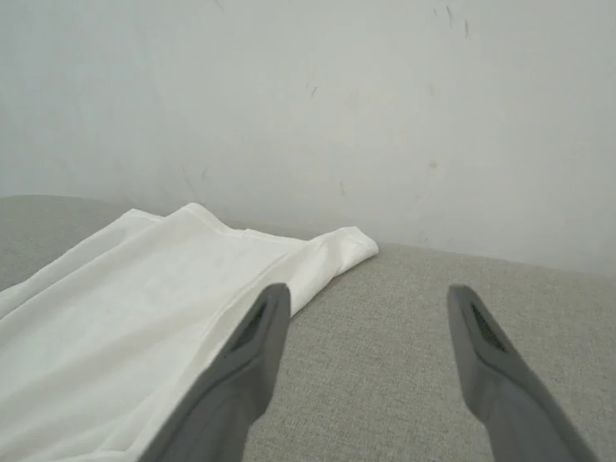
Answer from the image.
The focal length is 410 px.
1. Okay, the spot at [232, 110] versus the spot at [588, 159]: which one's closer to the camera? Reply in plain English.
Looks like the spot at [588, 159].
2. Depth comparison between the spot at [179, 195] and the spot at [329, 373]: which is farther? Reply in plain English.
the spot at [179, 195]
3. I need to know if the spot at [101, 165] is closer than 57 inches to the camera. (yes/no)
Yes
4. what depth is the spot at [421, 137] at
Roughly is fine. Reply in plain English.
Approximately 19 inches.
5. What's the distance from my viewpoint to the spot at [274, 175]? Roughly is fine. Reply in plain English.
24 inches.
